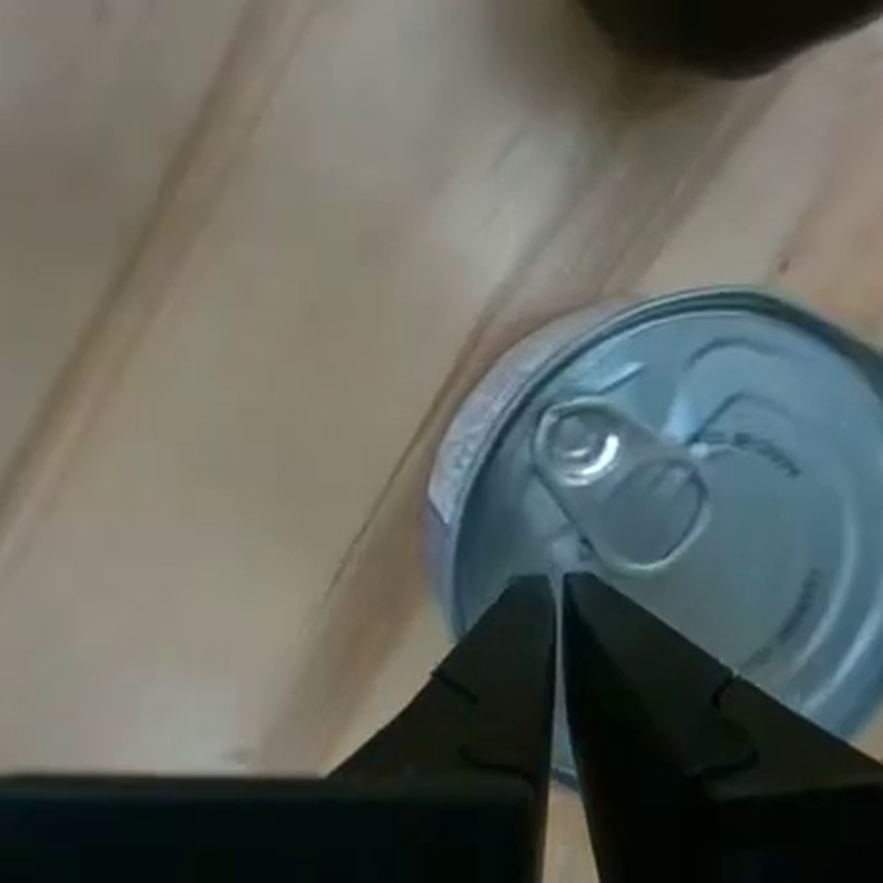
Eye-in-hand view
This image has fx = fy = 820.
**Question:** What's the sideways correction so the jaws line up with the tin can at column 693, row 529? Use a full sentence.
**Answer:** Measured left/right from the fingertips, the tin can at column 693, row 529 sits 2.3 cm to the right.

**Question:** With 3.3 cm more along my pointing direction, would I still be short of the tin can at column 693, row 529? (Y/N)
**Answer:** N

